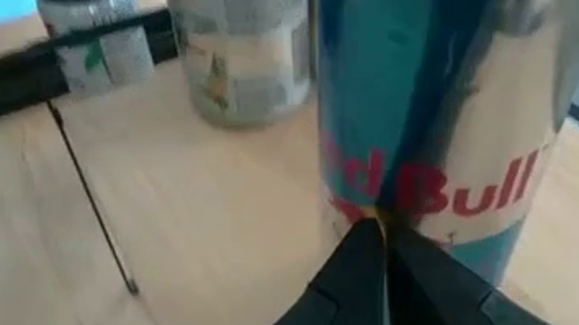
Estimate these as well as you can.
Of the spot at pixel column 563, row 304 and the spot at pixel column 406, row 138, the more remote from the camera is the spot at pixel column 563, row 304.
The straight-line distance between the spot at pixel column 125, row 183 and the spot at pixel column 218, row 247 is 2.1 inches.
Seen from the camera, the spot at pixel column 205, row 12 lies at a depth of 7.8 inches.
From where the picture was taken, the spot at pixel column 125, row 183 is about 8.6 inches away.
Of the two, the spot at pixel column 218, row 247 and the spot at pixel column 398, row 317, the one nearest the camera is the spot at pixel column 398, row 317.
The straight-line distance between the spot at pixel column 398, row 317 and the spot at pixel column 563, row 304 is 4.3 inches.
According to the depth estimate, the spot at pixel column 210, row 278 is 7.3 inches from the camera.
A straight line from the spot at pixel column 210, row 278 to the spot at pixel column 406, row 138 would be 4.4 inches long.
